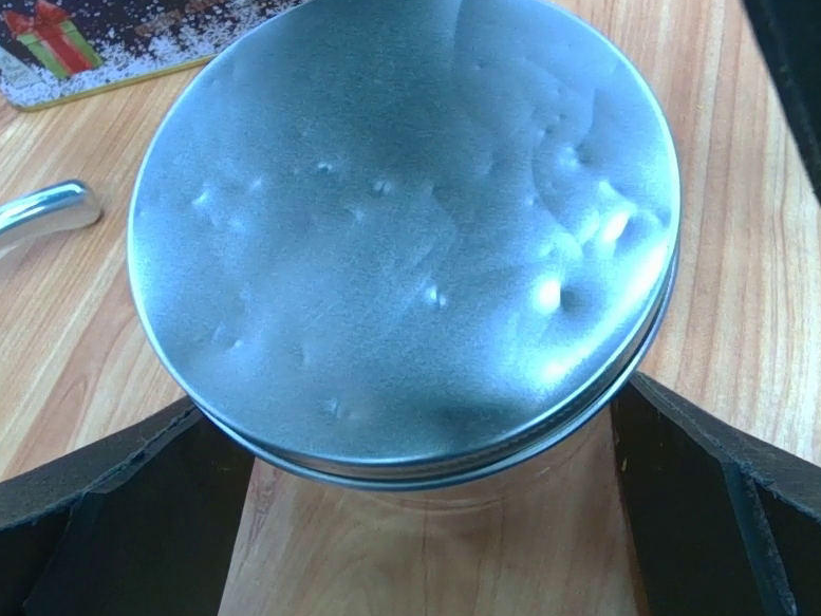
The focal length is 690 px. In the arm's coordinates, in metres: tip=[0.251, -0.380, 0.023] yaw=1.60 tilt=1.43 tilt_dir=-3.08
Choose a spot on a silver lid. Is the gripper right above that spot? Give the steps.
Silver lid: pixel (404, 209)
Where the gripper would land: (436, 391)
Error right in the image ~ 0.010 m, ignoring height (the point only appears left of the landing spot because of the viewpoint)
Error up in the image ~ -0.001 m
Image right, in the arm's axes = (cos(yaw), sin(yaw)) = (cos(1.60), sin(1.60)) = (-0.029, 1.000)
Image up, in the arm's axes = (-sin(yaw), cos(yaw)) = (-1.000, -0.029)
Move = error right * image right + error up * image up = 0.010 * (-0.029, 1.000) + (-0.001) * (-1.000, -0.029) = (0.001, 0.010) m
Target = tip + move = (0.251, -0.380) + (0.001, 0.010) = (0.252, -0.370) m
Length of the move = sqrt(0.001**2 + 0.010**2) = 0.010 m
Lined up (within 0.02 m)? 0.010 < 0.02, so yes
